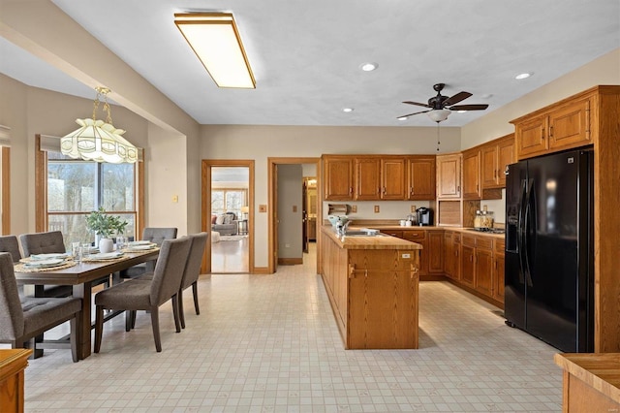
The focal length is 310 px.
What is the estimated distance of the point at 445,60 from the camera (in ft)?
10.4

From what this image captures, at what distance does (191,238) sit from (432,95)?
3.54m

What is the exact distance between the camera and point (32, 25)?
2.08m

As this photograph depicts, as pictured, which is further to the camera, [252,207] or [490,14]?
[252,207]

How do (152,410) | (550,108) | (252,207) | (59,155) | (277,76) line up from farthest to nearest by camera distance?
(252,207), (59,155), (277,76), (550,108), (152,410)

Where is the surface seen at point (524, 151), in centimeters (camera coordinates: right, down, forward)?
(218, -56, 314)

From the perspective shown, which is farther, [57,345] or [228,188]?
[228,188]

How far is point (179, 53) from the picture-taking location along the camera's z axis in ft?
9.99

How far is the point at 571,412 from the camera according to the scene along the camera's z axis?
921 millimetres

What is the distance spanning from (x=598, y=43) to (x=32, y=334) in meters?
5.16

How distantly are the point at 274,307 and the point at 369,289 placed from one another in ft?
5.04

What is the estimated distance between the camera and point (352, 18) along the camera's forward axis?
8.13 feet

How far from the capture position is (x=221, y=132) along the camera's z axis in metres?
5.69

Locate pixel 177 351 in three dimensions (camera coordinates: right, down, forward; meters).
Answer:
(-1.15, 1.26, 2.69)

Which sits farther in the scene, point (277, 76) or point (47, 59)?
point (277, 76)

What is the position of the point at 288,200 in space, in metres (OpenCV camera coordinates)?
(-0.47, -0.14, 6.73)

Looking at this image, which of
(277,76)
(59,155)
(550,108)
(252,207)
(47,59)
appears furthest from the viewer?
(252,207)

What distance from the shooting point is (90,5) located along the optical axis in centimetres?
229

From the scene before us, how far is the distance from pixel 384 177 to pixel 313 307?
2744mm

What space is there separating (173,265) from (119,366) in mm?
864

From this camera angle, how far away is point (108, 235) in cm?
325

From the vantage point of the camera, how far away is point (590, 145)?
2.47 metres

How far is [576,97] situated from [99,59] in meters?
4.12
